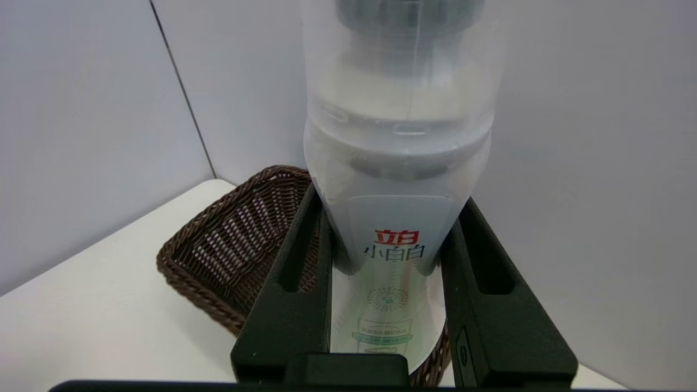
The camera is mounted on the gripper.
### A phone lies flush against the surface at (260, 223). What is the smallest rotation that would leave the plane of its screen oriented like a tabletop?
77 degrees

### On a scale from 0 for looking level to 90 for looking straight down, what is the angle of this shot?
37 degrees

